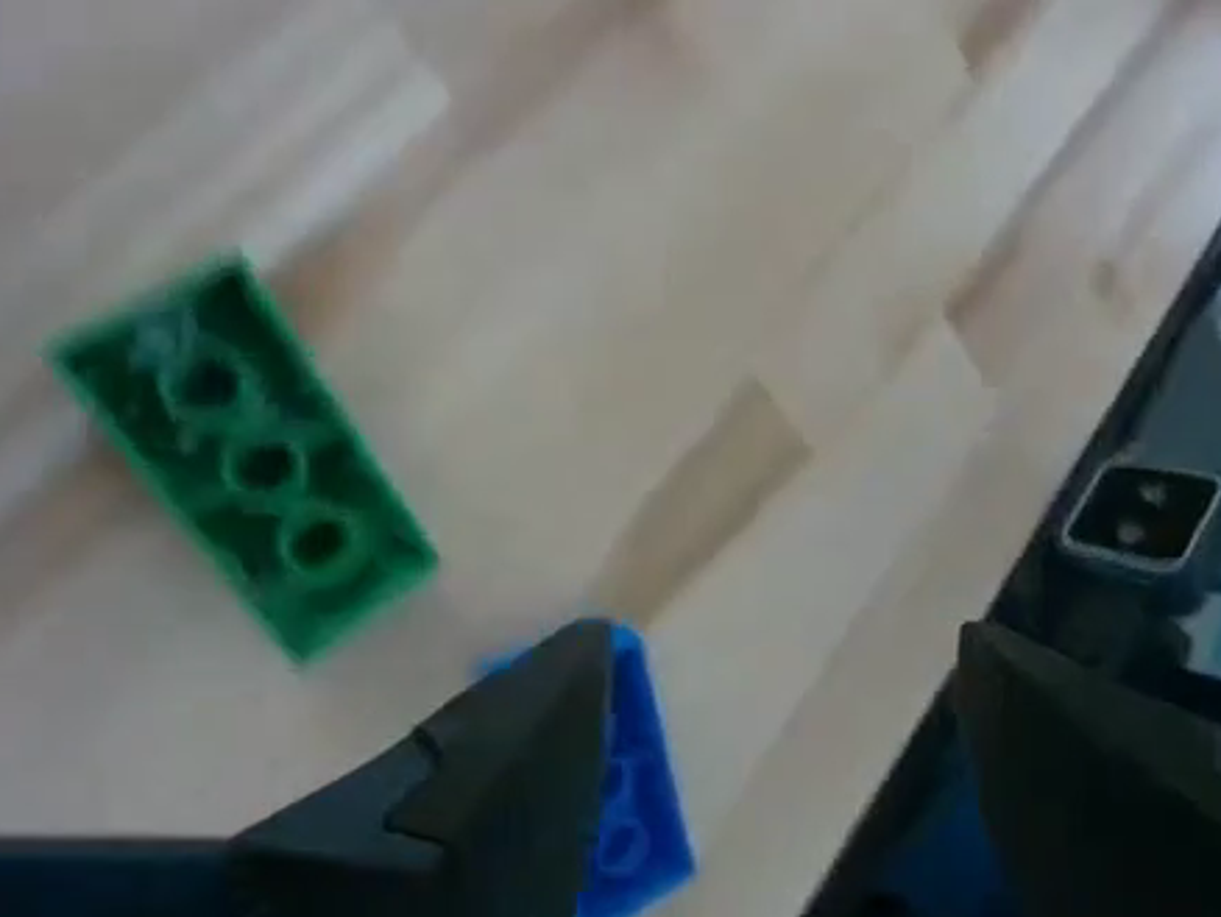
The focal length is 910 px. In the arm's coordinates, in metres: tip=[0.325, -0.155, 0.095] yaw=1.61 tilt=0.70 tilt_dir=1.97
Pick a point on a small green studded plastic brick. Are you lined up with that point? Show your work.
Small green studded plastic brick: at (241, 500)
Going straight down, the gripper lands at: (450, 549)
Error right in the image ~ -0.044 m
Error up in the image ~ 0.016 m
Image right, in the arm's axes = (cos(yaw), sin(yaw)) = (cos(1.61), sin(1.61)) = (-0.039, 0.999)
Image up, in the arm's axes = (-sin(yaw), cos(yaw)) = (-0.999, -0.039)
Move = error right * image right + error up * image up = -0.044 * (-0.039, 0.999) + 0.016 * (-0.999, -0.039) = (-0.014, -0.045) m
Goal = tip + move = (0.325, -0.155) + (-0.014, -0.045) = (0.311, -0.200) m
Distance to move = sqrt((-0.014)**2 + (-0.045)**2) = 0.047 m
Lined up (within 0.02 m)? 0.047 >= 0.02, so no
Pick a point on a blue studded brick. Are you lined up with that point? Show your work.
Blue studded brick: at (625, 787)
Going straight down, the gripper lands at: (450, 549)
Error right in the image ~ 0.031 m
Error up in the image ~ -0.055 m
Image right, in the arm's axes = (cos(yaw), sin(yaw)) = (cos(1.61), sin(1.61)) = (-0.039, 0.999)
Image up, in the arm's axes = (-sin(yaw), cos(yaw)) = (-0.999, -0.039)
Move = error right * image right + error up * image up = 0.031 * (-0.039, 0.999) + (-0.055) * (-0.999, -0.039) = (0.054, 0.033) m
Goal = tip + move = (0.325, -0.155) + (0.054, 0.033) = (0.379, -0.122) m
Distance to move = sqrt(0.054**2 + 0.033**2) = 0.063 m
Lined up (within 0.02 m)? 0.063 >= 0.02, so no
